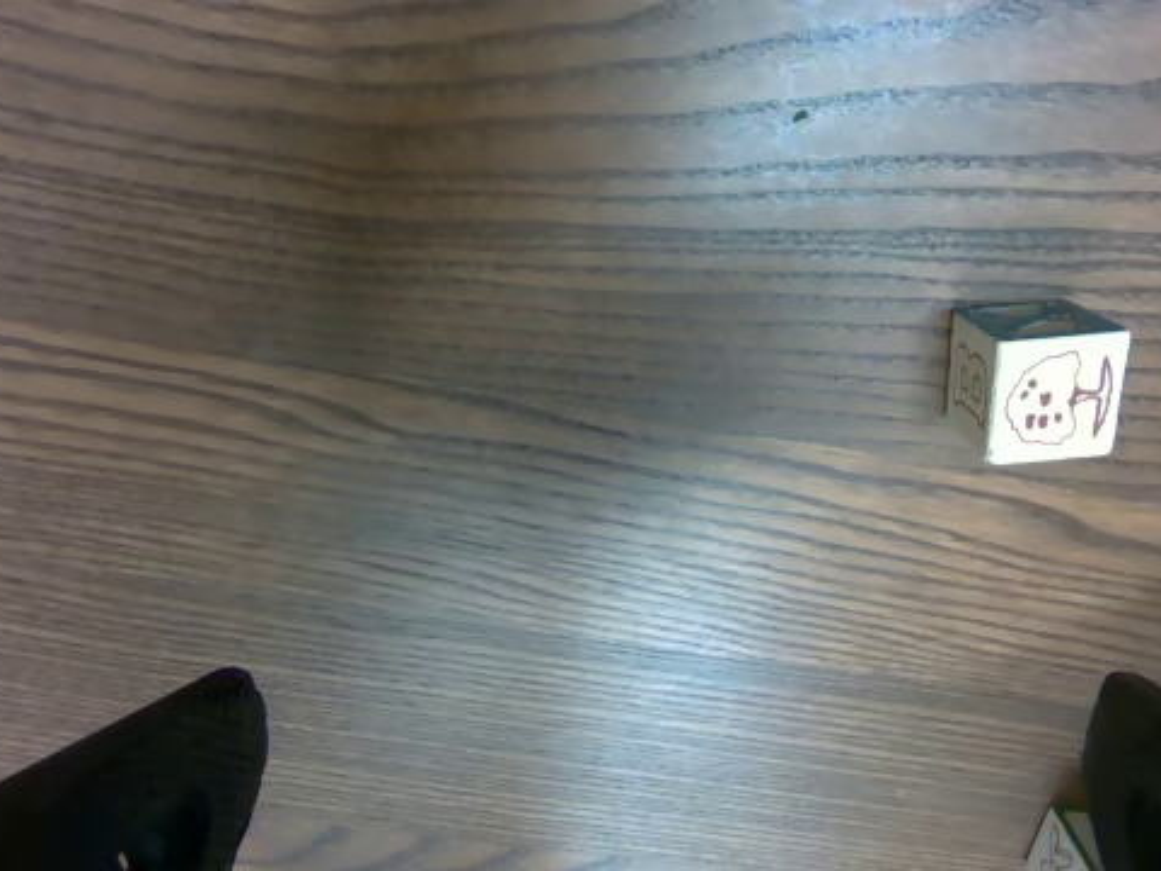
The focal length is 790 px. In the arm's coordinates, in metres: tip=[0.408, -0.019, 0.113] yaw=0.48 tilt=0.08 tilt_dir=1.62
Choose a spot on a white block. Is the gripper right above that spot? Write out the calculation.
White block: pixel (1038, 352)
Spot straight below the gripper: (646, 396)
Gap right in the picture ≈ 0.086 m
Gap up in the picture ≈ 0.021 m
Picture right, in the arm's axes = (cos(yaw), sin(yaw)) = (cos(0.48), sin(0.48)) = (0.887, 0.462)
Picture up, in the arm's axes = (-sin(yaw), cos(yaw)) = (-0.462, 0.887)
Move = gap right × picture right + gap up × picture up = 0.086 × (0.887, 0.462) + 0.021 × (-0.462, 0.887) = (0.067, 0.058) m
Goal = tip + move = (0.408, -0.019) + (0.067, 0.058) = (0.475, 0.039) m
Distance to move = √(0.067² + 0.058²) = 0.089 m
Lined up (within 0.02 m)? 0.089 ≥ 0.02, so no
